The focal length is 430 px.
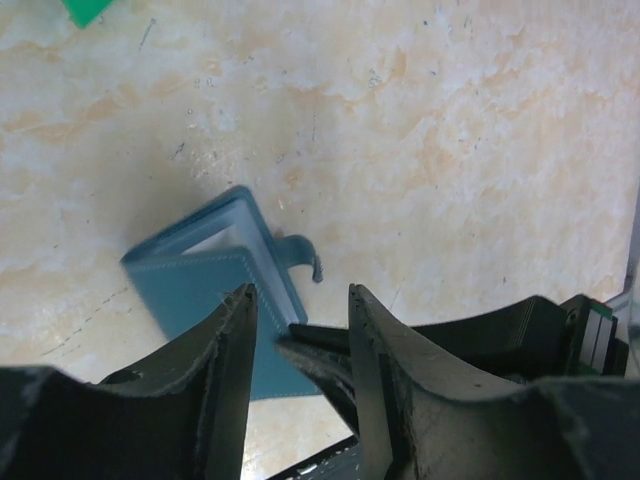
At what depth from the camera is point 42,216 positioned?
0.192 meters

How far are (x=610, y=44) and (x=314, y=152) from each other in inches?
15.19

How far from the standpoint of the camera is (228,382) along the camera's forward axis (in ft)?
0.292

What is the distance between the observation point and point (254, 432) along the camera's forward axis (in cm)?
28.7

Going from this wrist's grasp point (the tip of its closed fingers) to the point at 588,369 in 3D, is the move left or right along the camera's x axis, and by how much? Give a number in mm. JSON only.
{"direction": "right", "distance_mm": 84}

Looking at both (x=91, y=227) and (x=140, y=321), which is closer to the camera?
(x=91, y=227)

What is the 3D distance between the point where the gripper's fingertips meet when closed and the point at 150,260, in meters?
0.092

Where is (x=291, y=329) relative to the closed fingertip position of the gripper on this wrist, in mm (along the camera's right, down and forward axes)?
(-7, 23, 55)

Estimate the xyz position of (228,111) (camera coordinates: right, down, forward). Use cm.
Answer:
(-5.0, -7.0, 23.4)

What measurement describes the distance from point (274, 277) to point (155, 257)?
0.070 metres

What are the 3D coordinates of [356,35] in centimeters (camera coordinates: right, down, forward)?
(2.3, -12.9, 27.3)

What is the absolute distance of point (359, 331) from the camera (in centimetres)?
12.2

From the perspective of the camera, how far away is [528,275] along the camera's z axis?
450mm

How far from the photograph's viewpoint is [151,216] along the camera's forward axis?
22.1cm

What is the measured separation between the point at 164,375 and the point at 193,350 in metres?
0.015

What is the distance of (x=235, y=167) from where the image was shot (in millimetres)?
243

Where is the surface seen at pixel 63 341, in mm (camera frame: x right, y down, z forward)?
(-127, 50, 207)

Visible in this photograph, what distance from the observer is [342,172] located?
0.287m

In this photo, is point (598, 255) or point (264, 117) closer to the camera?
point (264, 117)

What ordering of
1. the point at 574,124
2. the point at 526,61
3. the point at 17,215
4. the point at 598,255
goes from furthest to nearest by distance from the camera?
the point at 598,255
the point at 574,124
the point at 526,61
the point at 17,215

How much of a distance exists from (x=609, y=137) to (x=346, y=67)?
381 millimetres

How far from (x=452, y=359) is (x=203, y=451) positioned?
1.92 inches

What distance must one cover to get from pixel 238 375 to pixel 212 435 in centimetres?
2.7

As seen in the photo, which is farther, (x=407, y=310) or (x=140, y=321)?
(x=407, y=310)

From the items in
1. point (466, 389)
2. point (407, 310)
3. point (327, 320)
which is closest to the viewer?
point (466, 389)

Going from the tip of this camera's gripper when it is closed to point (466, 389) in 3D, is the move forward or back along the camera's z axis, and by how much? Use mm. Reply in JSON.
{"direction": "back", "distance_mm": 83}

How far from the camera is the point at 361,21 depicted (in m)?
0.273
